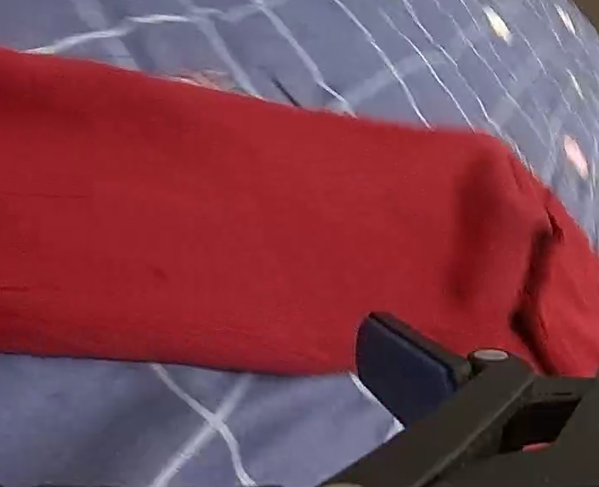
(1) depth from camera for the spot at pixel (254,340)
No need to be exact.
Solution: About 20 cm.
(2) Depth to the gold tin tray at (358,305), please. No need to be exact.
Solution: I can't spot any gold tin tray.
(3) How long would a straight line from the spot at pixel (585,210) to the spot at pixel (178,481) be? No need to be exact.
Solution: 50 cm or so.
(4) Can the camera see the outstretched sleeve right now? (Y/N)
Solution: Y.
